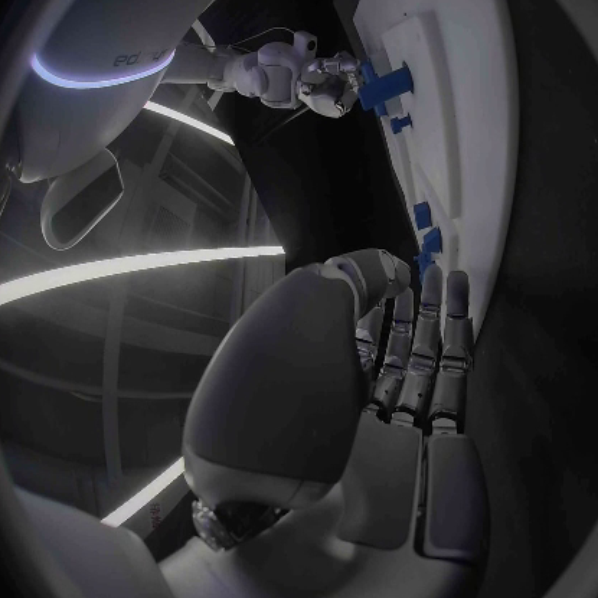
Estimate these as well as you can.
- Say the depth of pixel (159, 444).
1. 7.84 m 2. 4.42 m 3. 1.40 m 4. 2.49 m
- 3. 1.40 m
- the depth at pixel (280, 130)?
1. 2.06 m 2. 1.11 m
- 2. 1.11 m
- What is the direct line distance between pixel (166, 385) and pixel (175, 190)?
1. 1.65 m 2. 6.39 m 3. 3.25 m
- 1. 1.65 m
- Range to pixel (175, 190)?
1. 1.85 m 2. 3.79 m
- 1. 1.85 m
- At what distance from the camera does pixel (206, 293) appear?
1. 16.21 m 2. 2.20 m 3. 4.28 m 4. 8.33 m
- 2. 2.20 m
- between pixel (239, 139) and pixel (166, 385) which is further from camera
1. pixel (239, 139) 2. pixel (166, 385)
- 2. pixel (166, 385)
